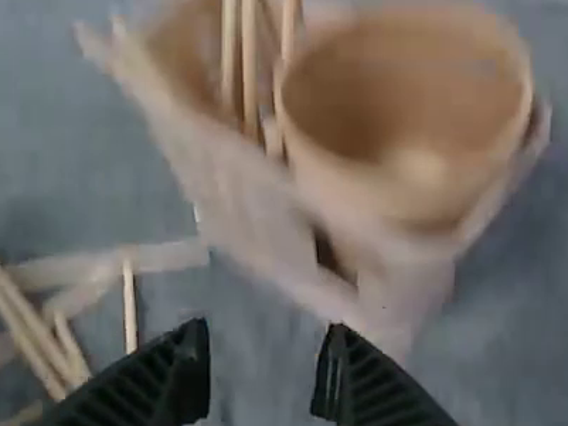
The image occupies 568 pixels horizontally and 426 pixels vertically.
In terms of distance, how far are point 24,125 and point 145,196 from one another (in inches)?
3.94

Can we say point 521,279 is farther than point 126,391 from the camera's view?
Yes

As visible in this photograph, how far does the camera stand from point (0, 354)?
348 millimetres

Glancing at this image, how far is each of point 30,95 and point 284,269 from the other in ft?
0.703

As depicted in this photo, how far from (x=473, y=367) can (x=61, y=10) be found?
35.7 centimetres

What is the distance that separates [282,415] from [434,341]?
87 millimetres

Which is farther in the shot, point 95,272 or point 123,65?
point 95,272

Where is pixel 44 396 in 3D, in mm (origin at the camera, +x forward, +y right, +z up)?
(338, -128, -99)

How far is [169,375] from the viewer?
105 mm

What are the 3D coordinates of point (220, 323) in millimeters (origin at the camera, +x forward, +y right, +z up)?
(346, -35, -60)

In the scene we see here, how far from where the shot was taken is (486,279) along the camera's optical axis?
13.57 inches

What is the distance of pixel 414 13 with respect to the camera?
22.7cm

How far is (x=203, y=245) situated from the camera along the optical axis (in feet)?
1.194

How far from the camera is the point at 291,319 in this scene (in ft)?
1.128

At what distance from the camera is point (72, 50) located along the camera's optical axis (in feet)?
1.419

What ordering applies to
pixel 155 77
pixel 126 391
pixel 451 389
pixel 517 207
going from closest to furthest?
pixel 126 391, pixel 155 77, pixel 451 389, pixel 517 207

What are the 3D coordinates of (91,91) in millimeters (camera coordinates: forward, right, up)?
(417, -127, 80)

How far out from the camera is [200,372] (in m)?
0.115

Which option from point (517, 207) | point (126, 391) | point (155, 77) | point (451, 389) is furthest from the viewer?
point (517, 207)

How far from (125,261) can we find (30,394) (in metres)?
0.087

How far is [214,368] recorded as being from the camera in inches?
13.26

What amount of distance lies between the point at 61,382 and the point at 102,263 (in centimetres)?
6.9

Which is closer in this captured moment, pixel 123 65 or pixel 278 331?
pixel 123 65
